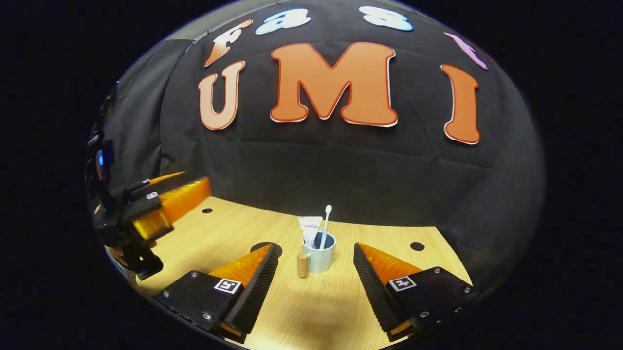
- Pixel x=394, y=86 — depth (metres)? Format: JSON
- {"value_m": 0.300}
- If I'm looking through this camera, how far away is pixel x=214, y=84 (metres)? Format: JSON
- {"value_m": 0.425}
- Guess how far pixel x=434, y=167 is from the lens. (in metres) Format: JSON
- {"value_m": 0.368}
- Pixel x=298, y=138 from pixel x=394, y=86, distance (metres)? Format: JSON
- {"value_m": 0.332}
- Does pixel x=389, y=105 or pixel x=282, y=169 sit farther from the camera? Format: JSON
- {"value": "pixel x=282, y=169"}
